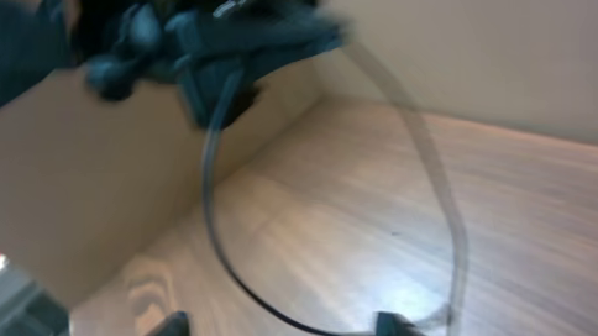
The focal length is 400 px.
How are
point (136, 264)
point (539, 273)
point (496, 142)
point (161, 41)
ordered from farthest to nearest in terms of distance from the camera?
point (136, 264) → point (496, 142) → point (539, 273) → point (161, 41)

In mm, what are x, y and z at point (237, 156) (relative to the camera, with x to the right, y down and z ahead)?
(-148, -27, 967)

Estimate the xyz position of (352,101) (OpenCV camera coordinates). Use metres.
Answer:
(0.123, -0.151, 0.935)

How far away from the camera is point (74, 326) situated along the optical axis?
80.4cm

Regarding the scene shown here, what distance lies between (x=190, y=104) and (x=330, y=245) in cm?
41.7

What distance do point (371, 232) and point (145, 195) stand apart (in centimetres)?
52.8

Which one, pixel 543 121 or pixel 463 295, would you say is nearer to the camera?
pixel 463 295

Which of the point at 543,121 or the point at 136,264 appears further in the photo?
the point at 136,264

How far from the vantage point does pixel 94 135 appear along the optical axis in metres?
0.795

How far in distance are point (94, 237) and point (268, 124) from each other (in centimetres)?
47.0

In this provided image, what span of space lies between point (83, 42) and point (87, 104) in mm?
568

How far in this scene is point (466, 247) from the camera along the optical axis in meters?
0.495

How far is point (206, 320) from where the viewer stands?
0.624 metres

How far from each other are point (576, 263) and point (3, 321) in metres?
2.598

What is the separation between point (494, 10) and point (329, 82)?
20.02 inches

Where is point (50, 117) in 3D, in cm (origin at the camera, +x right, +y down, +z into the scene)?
(-47.3, -9.5, 74.9)

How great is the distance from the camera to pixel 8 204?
746mm

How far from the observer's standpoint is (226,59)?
219 millimetres

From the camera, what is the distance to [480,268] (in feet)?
1.524

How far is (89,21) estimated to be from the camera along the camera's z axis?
0.895 feet

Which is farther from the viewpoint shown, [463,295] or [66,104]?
[66,104]

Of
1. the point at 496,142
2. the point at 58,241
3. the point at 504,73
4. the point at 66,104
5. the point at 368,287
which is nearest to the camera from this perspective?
the point at 368,287

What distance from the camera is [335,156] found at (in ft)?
2.620
